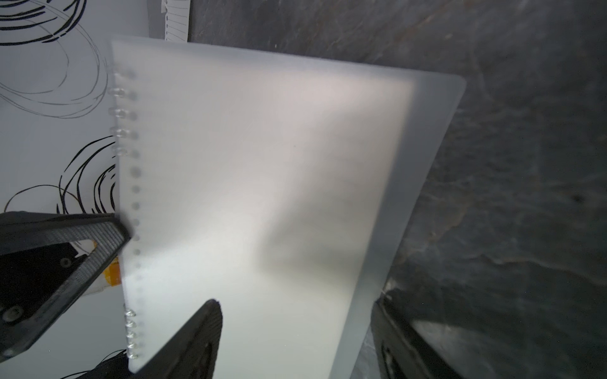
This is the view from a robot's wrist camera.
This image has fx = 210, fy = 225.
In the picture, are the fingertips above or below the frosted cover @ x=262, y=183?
below
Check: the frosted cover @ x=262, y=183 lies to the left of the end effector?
yes
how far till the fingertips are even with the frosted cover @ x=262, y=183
27 millimetres
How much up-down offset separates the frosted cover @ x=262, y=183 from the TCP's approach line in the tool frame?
up: 45 millimetres
